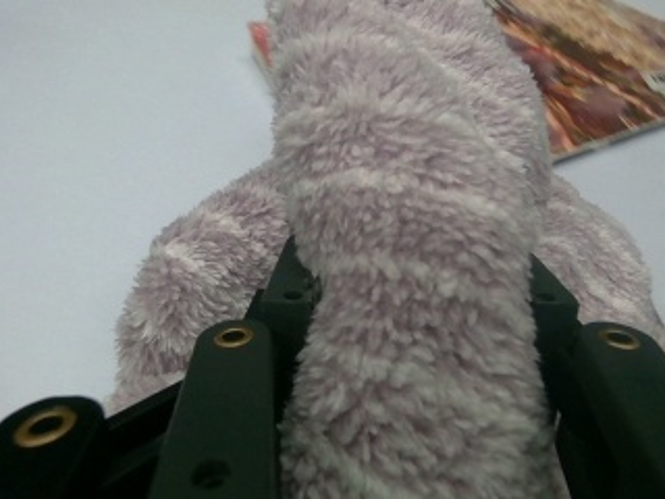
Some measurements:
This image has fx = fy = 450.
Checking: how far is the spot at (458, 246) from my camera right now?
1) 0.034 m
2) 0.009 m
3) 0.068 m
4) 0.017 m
3

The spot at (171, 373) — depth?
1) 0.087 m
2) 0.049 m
1

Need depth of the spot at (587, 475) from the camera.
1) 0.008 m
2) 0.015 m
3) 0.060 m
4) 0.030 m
3

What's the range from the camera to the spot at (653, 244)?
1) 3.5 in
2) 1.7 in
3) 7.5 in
3

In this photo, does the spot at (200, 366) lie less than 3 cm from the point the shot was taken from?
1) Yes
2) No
2

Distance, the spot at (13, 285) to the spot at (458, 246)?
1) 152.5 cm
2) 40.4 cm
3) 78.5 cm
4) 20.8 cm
4

